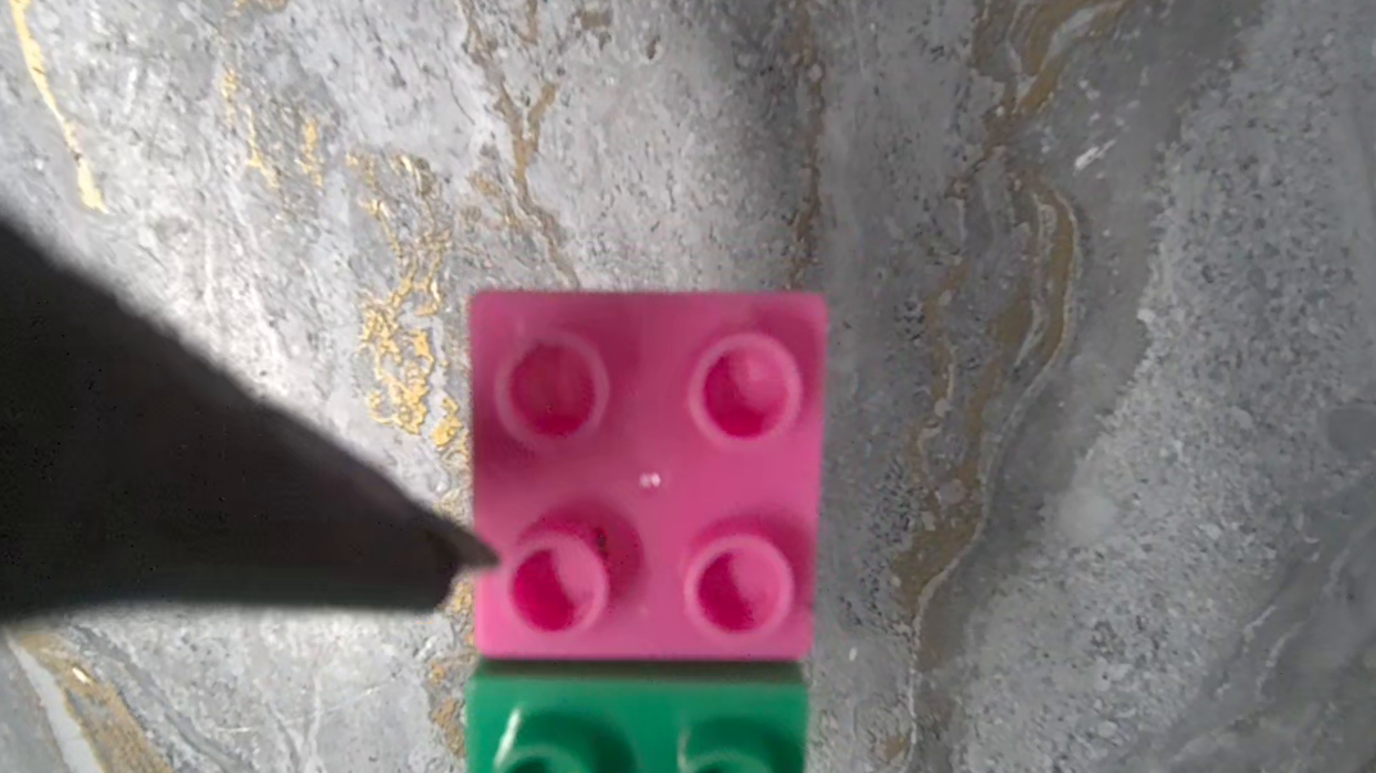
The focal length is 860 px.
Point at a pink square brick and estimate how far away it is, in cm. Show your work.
Pixel: (649, 403)
Edges: (473, 476), (820, 476)
Size in pixels = 820 - 473 = 347 px
Actual size: about 3.2 cm
Distance = focal length * actual size / size in pixels = 860 * 3.2 / 347 = 7.9 cm
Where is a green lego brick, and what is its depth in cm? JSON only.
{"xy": [632, 772], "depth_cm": 8.0}
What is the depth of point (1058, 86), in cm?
16.2
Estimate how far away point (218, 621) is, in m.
0.181
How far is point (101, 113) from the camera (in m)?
0.158
